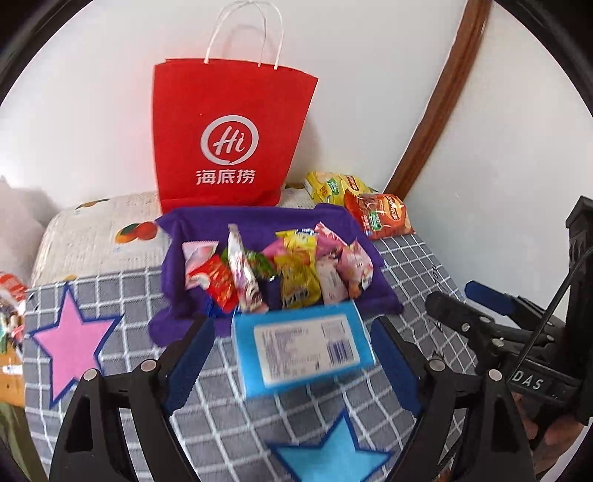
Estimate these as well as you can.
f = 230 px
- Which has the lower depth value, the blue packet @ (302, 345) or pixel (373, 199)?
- the blue packet @ (302, 345)
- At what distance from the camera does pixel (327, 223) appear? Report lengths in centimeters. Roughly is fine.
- approximately 44 cm
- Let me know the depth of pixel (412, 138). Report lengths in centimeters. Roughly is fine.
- approximately 58 cm
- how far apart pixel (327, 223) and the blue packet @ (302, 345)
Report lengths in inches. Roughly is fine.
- approximately 11 in
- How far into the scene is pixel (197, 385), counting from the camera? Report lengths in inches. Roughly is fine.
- approximately 9 in
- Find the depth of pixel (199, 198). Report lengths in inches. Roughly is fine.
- approximately 14 in
